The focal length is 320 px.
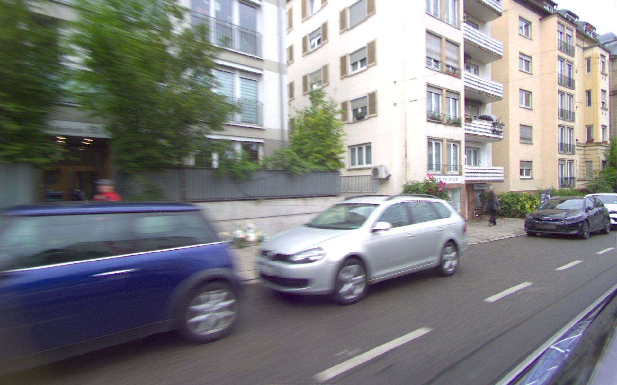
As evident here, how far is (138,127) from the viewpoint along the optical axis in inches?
325

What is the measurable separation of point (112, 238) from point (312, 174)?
7494mm

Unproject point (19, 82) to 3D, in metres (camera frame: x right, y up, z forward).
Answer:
(-5.08, 1.83, 5.68)

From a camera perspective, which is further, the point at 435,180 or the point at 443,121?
the point at 443,121

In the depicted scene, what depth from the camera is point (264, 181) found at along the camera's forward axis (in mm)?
9730

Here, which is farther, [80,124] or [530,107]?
[530,107]

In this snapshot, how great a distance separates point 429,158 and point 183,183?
13.8m

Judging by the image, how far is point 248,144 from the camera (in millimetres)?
16152

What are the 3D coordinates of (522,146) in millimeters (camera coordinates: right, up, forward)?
(17514, 3271, 25601)

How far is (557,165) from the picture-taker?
2683 centimetres

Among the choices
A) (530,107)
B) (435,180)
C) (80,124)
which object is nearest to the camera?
(80,124)

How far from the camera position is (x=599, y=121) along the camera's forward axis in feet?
104

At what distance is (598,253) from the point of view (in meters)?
7.78

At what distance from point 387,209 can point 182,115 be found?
507 centimetres

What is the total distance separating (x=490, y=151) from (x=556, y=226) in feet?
42.3

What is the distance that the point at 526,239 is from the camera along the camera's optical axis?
1054cm

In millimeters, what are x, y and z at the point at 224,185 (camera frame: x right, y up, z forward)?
(-2224, 75, 8921)

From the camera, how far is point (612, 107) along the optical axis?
3288cm

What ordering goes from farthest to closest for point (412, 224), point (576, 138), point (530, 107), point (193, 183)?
point (576, 138) > point (530, 107) > point (193, 183) > point (412, 224)

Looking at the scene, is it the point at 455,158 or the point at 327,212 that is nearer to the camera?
the point at 327,212

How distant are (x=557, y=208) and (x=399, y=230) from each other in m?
9.95

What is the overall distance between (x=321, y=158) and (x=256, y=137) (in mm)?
3096

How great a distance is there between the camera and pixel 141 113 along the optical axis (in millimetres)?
7162
